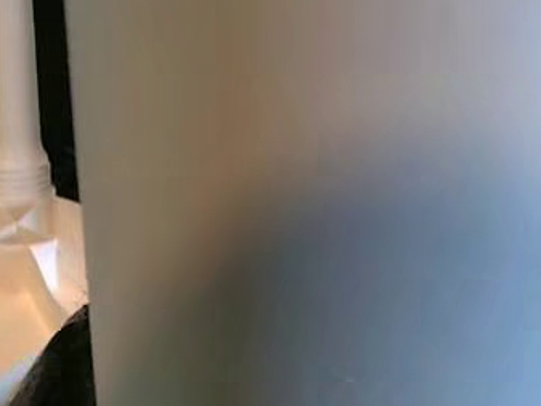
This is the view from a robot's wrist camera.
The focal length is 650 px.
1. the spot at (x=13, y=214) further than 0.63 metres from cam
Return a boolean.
false
